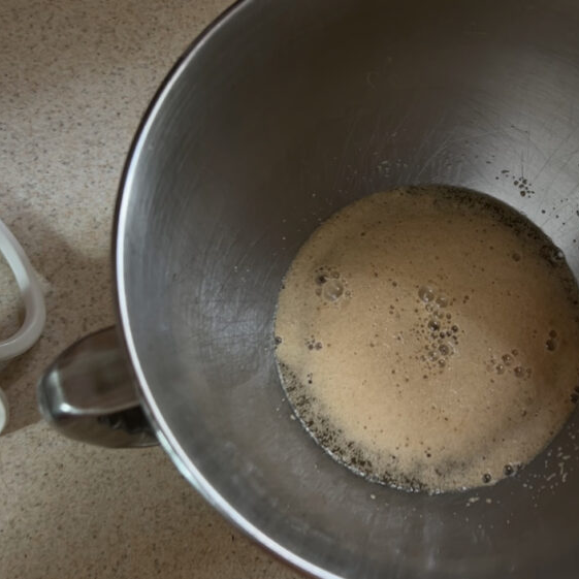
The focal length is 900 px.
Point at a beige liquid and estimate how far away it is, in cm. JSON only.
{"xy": [429, 340], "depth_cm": 39.4}
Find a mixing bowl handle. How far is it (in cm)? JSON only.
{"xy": [95, 394], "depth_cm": 27.9}
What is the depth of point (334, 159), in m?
0.378
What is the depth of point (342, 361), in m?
0.385
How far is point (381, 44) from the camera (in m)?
0.350
